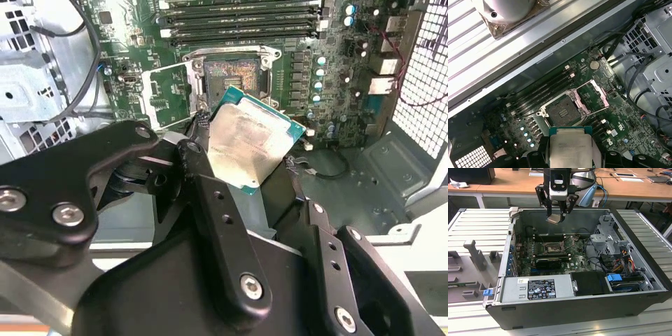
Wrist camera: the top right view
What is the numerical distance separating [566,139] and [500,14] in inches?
12.13

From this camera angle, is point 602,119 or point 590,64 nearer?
point 602,119

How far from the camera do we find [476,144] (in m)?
0.280

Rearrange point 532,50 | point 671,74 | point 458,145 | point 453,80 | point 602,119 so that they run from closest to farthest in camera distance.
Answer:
1. point 532,50
2. point 458,145
3. point 671,74
4. point 602,119
5. point 453,80

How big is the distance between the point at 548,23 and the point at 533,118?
228mm

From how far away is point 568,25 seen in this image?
7.46 inches

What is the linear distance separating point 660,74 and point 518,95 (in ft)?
0.897

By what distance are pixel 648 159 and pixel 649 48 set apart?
0.242m

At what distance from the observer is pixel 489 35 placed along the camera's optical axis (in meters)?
0.375

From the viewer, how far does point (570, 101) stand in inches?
12.86

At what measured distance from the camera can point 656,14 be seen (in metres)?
0.257

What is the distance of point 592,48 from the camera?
1.103 ft

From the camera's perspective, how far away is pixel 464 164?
0.233 metres

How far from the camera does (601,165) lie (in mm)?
113

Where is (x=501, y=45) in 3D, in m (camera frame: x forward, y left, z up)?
(0.370, 0.142, 0.095)

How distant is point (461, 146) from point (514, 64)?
0.520 ft

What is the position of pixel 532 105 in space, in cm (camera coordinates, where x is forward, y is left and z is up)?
(33.1, 5.9, -4.6)

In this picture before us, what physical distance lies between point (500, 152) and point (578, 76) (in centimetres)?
22.3

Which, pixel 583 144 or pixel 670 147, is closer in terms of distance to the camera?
pixel 583 144

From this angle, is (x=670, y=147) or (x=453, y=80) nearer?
(x=670, y=147)

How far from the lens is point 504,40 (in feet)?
1.217

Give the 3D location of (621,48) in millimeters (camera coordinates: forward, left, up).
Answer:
(353, -145, 83)

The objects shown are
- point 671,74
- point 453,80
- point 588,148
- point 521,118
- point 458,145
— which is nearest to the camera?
point 588,148
